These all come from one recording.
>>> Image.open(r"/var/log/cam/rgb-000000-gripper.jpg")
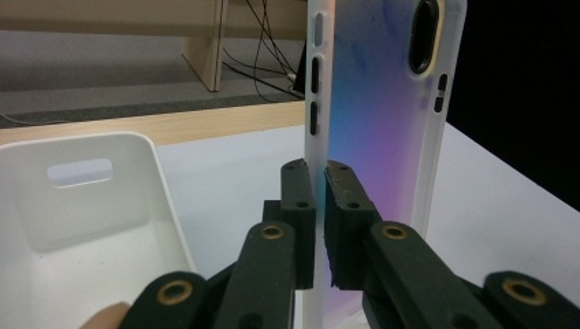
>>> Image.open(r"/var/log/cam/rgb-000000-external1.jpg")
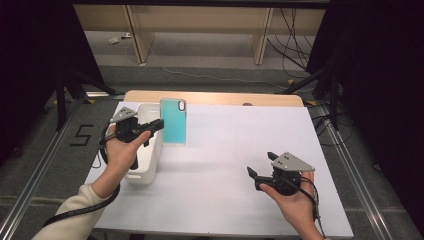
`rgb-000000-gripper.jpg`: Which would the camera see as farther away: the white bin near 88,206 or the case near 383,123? The white bin
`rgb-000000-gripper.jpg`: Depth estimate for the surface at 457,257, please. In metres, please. About 0.34 meters
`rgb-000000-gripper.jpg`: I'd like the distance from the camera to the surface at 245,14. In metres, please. About 1.59 meters
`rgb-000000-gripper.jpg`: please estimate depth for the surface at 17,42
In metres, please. About 1.71 meters
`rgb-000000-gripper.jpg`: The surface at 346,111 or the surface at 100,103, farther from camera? The surface at 100,103
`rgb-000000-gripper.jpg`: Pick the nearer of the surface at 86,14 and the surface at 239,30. The surface at 86,14
